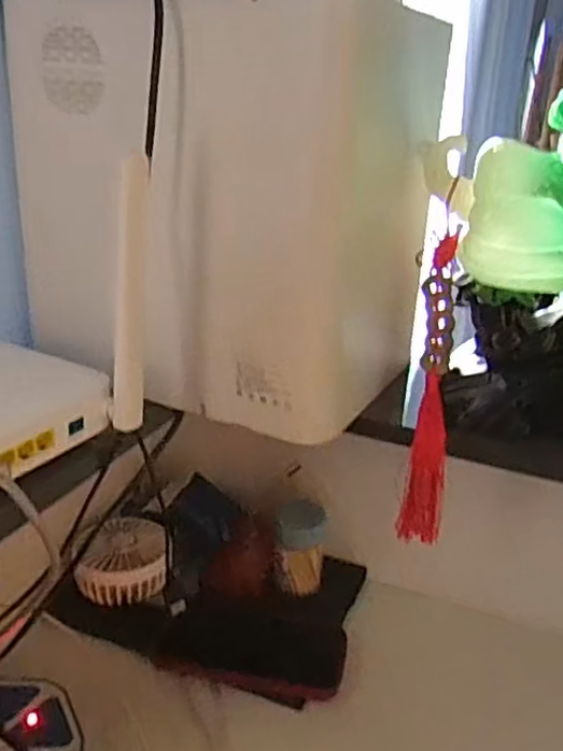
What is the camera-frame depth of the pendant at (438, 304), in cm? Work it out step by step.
Edges: (457, 178), (415, 541)
True span across the line of sight ≈ 26.7 cm
Span in the image = √((457 - 415)² + (541 - 178)²) = 365 px
Focal length ≈ 700 px
Depth = focal length × true span / span in the image = 700 × 26.7 / 365 = 51.2 cm
